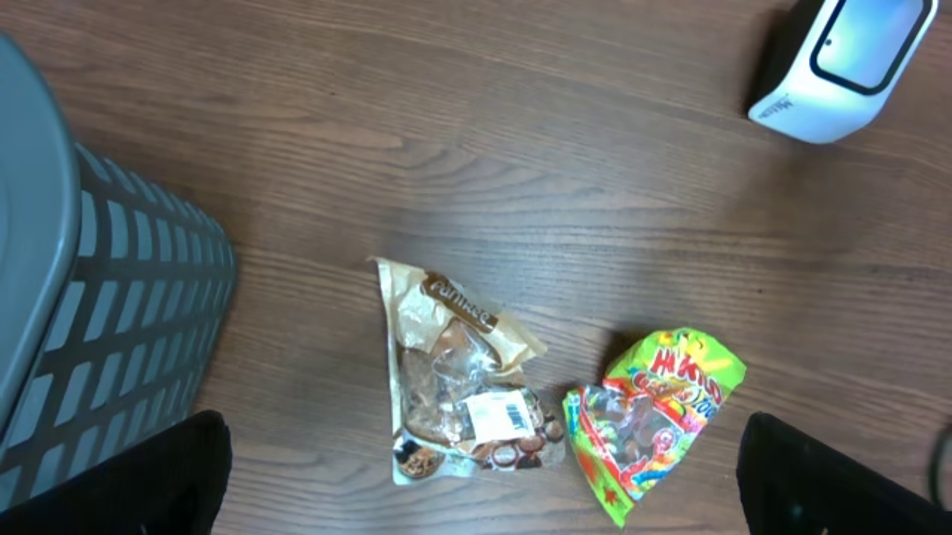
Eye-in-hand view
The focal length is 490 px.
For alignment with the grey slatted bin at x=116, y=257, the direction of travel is left.
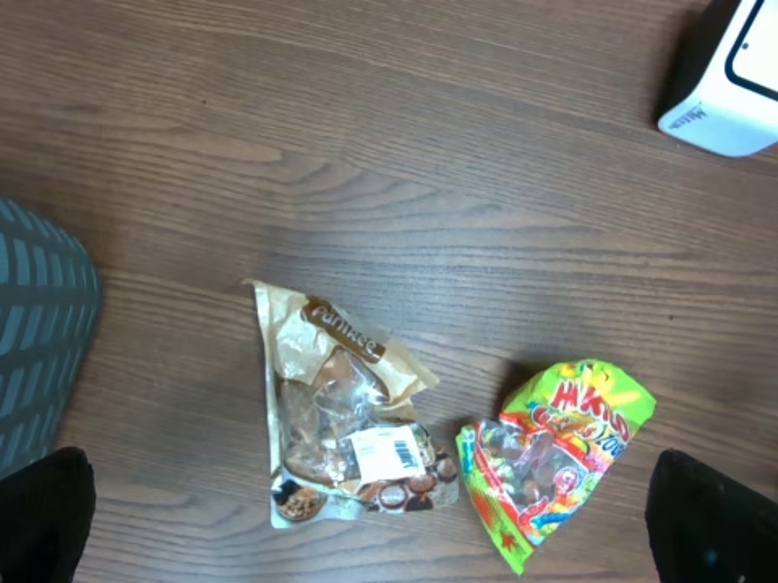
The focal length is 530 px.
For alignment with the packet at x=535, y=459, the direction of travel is right.
